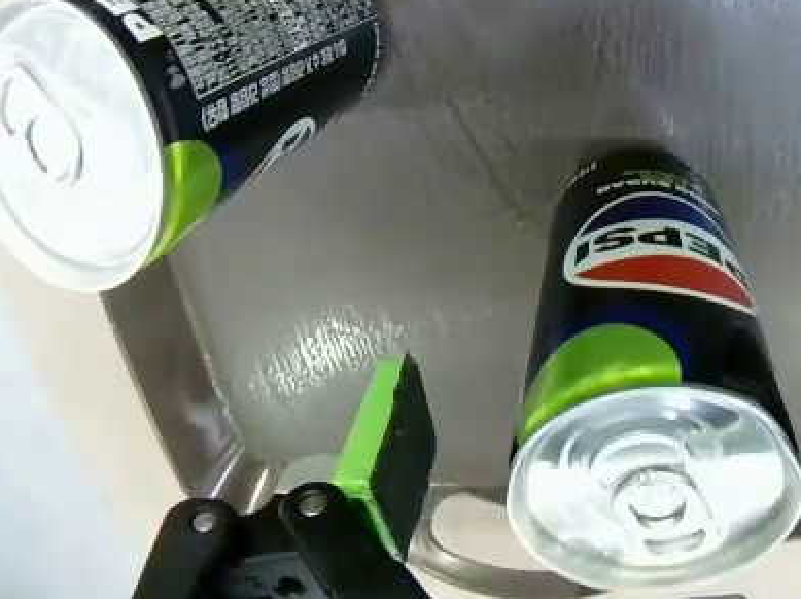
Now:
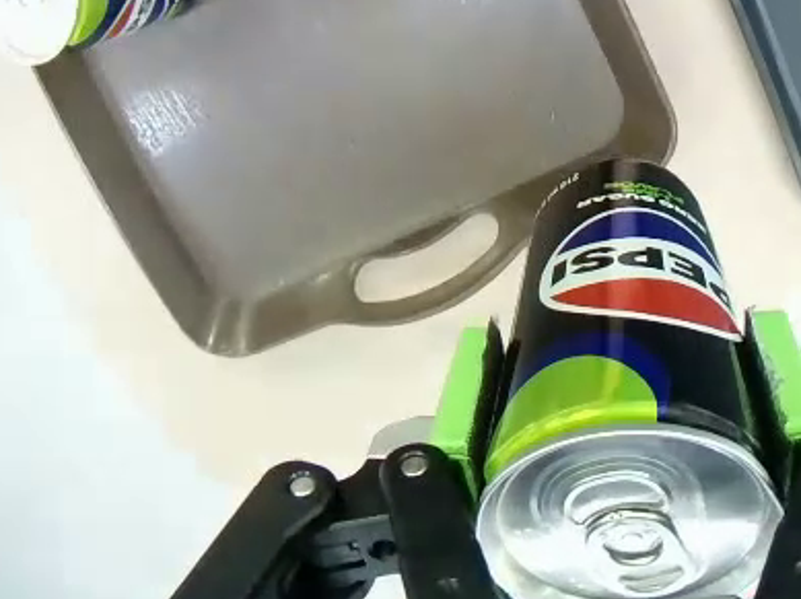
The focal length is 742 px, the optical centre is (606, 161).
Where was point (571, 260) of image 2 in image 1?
moved
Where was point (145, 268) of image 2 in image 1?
[152, 407]
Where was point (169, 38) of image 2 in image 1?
hidden
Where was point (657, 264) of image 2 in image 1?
moved
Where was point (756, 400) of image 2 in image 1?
on the gripper
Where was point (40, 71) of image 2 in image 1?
hidden
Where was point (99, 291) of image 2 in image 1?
[76, 369]
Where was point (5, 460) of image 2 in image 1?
out of view
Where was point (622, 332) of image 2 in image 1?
on the gripper
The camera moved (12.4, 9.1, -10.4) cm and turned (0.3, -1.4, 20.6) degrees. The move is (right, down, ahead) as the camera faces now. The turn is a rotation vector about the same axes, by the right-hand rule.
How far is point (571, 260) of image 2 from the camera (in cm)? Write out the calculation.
Match in image 1: it moved, so can't triangulate
Depth by eye: about 14.6 cm
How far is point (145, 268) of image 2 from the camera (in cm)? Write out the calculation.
Match in image 1: (152, 407)
Lens distortion: too large to triangulate
Depth by eye: about 34.3 cm
